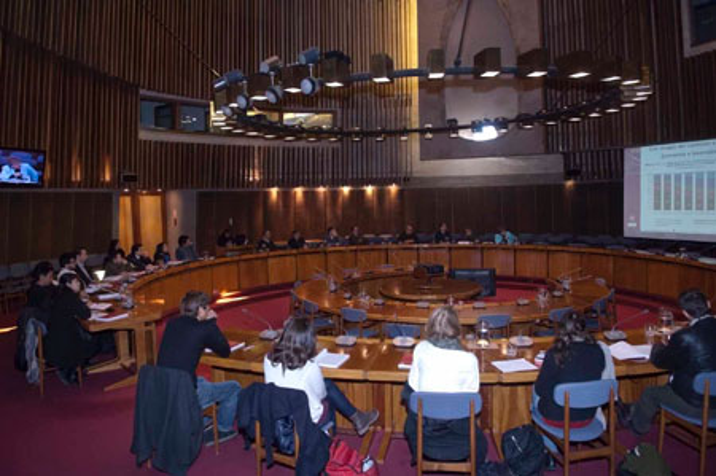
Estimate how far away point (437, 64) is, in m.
6.688
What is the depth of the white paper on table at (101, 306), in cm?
621.1
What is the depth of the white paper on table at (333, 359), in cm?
427.7
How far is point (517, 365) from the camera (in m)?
4.066
